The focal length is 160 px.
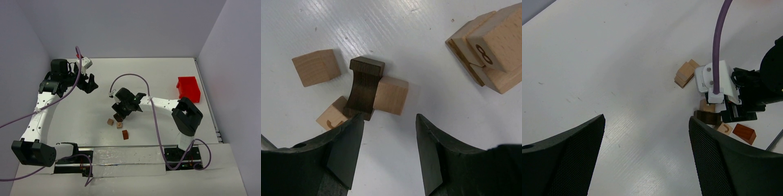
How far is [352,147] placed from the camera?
0.114 meters

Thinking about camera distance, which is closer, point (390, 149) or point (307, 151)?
point (307, 151)

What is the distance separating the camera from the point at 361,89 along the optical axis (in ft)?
0.575

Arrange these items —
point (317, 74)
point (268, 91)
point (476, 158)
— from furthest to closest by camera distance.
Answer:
point (268, 91) → point (317, 74) → point (476, 158)

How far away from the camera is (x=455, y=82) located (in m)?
0.178

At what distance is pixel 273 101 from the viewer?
20.8 cm

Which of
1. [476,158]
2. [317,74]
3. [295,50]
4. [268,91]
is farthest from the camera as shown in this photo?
[268,91]

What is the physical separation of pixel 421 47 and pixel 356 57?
2.72 inches

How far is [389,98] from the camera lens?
16.0 cm

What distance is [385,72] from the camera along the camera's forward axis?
0.595 ft

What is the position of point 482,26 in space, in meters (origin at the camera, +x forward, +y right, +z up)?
(0.112, 0.064, 0.051)

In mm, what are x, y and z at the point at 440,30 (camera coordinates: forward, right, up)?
(162, 49, 69)

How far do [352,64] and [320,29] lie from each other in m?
0.059

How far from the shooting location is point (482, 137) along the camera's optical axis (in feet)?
0.648

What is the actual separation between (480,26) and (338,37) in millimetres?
136

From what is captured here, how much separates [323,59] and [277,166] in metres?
0.131

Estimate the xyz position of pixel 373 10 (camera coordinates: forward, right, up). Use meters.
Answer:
(0.161, -0.018, 0.088)

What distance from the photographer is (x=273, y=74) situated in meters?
0.195

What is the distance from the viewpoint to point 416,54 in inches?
6.77

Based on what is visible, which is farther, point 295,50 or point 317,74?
point 295,50

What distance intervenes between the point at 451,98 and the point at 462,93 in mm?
13

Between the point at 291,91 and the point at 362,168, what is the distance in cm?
14.1

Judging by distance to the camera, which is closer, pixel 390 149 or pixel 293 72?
pixel 293 72
